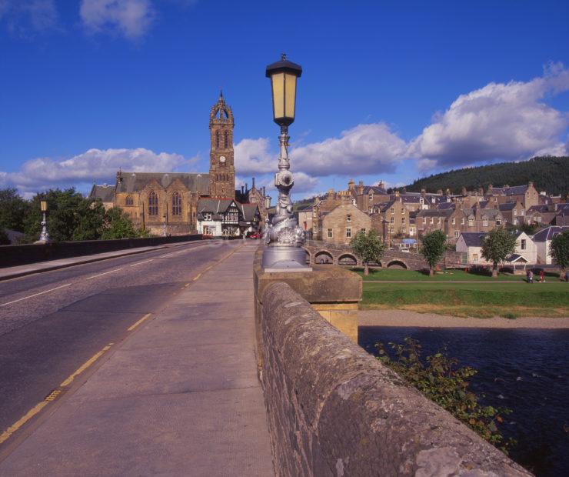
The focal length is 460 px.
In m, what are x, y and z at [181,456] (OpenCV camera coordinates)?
(-0.88, 1.86, 3.93)

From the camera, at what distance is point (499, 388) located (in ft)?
75.6

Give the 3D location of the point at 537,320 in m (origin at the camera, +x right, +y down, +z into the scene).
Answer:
(21.84, 7.08, 39.97)

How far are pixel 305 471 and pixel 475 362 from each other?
28696mm

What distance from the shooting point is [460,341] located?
33625 millimetres

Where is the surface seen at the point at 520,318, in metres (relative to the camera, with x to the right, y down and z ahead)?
(20.72, 6.97, 40.50)

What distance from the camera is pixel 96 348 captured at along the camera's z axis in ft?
24.9

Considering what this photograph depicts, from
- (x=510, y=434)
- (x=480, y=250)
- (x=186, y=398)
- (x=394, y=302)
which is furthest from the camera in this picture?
(x=480, y=250)

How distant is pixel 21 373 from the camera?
20.7 ft

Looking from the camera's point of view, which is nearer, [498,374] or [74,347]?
[74,347]

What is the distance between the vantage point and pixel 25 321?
9898mm

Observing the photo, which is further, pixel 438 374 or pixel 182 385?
pixel 438 374

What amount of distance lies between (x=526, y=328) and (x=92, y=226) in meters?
52.7

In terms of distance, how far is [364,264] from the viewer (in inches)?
2579

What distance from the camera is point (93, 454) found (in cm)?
402

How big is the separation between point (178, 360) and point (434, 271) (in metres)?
60.6

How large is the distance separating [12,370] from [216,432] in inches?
148

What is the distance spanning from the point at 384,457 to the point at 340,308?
3.87 meters

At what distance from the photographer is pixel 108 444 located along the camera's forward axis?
4.19 meters

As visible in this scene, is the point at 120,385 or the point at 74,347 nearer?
the point at 120,385

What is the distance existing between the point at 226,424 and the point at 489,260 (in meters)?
67.9

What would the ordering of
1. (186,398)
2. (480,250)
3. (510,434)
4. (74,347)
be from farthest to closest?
1. (480,250)
2. (510,434)
3. (74,347)
4. (186,398)

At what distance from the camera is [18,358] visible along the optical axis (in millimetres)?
7059
